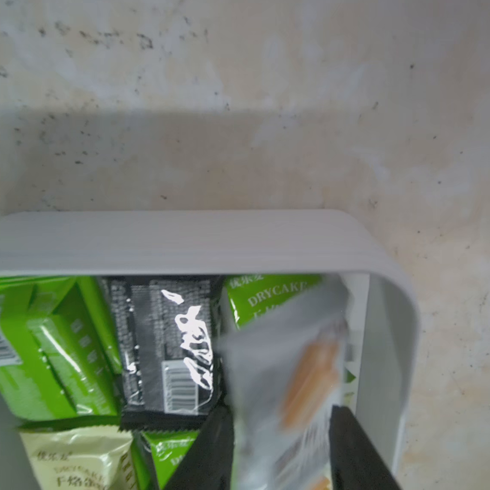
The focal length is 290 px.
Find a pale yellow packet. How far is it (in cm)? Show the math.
Pixel: (81, 456)
Edge pixels: (28, 457), (132, 457)
Size in pixels = 132 - 28 = 104 px
Actual size ~ 4.8 cm
Depth = focal length * actual size / size in pixels = 290 * 4.8 / 104 = 13.4 cm
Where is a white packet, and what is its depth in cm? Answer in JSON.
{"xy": [290, 413], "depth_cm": 11.3}
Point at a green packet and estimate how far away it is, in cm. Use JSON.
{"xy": [24, 319], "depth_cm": 11.5}
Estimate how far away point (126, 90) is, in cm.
11.7
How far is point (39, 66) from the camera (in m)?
0.114
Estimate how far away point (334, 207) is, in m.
0.132
